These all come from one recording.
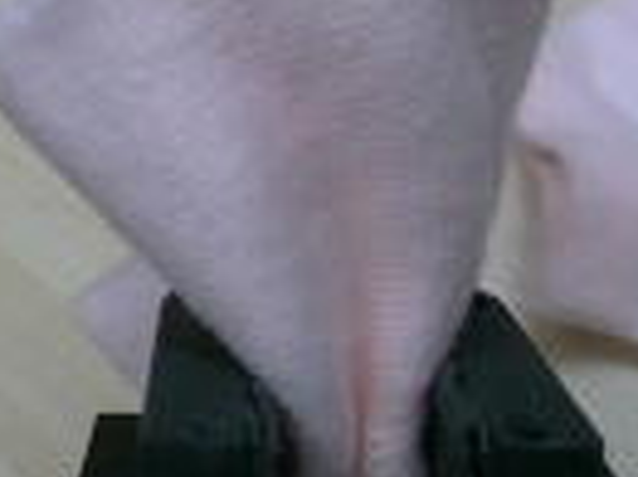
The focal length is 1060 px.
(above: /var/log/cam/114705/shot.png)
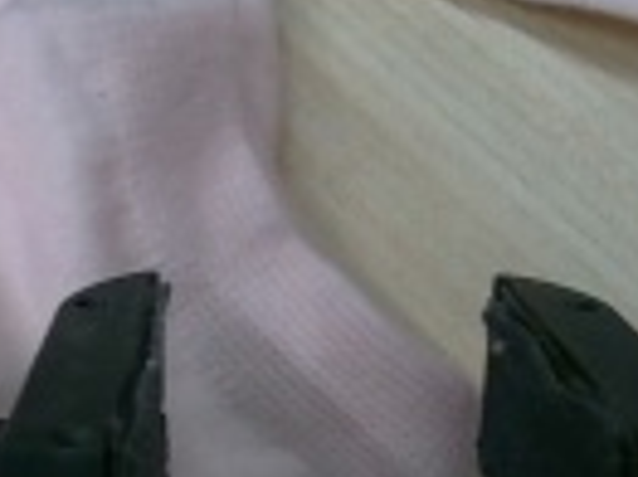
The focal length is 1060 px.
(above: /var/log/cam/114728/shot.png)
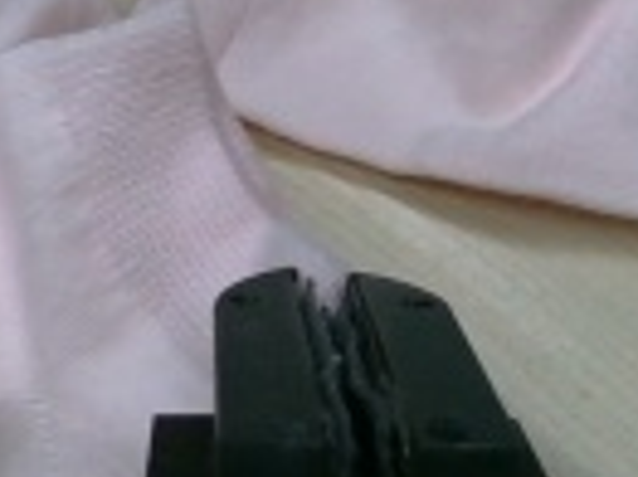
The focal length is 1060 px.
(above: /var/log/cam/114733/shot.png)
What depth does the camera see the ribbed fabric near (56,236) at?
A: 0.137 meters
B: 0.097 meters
B
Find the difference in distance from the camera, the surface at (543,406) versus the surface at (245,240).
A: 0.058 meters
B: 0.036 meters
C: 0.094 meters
A
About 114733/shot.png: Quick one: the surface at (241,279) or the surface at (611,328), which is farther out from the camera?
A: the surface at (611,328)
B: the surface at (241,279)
A
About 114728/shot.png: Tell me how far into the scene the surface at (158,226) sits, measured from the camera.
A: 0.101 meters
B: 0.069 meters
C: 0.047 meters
A
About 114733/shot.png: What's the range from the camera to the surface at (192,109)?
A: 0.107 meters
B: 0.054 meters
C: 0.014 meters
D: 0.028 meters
A
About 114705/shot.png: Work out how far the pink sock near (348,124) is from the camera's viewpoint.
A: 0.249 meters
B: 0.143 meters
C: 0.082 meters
C
